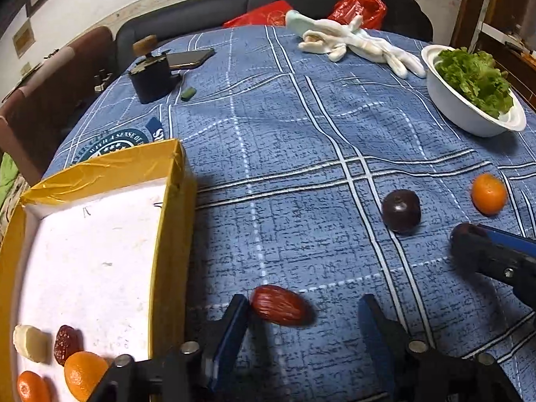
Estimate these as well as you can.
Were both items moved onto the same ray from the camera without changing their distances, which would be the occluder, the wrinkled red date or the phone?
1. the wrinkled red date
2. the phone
1
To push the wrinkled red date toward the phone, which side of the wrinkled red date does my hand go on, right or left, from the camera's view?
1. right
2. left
1
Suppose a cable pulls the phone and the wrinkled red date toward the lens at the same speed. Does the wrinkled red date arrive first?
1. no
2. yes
2
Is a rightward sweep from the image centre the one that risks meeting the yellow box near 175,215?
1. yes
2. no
2
